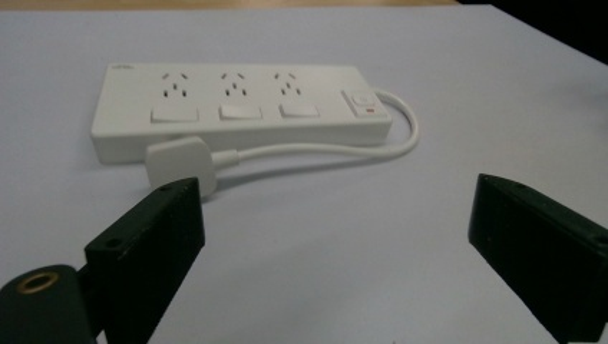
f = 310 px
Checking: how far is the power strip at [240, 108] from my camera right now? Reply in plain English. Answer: Looks like 8.8 inches.
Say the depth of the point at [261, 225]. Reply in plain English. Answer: I'd say 7.6 inches.
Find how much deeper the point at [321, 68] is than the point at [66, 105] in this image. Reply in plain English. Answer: The point at [321, 68] is farther by 2.1 inches.
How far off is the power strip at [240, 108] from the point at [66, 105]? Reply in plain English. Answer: Roughly 5.3 inches.
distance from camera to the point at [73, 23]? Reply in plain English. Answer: The depth is 12.5 inches.
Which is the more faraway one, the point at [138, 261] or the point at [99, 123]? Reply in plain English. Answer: The point at [99, 123], it's more distant.
